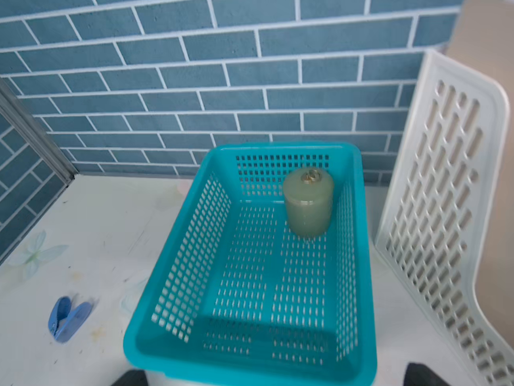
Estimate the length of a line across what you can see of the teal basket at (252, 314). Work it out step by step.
True size ≈ 26.7 cm
Opposite edges: (155, 266), (370, 271)
Size in the image = sqrt((370 - 155)^2 + (271 - 266)^2) = 215 px
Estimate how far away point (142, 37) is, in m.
0.453
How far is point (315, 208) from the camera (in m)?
0.423
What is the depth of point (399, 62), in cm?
39.2
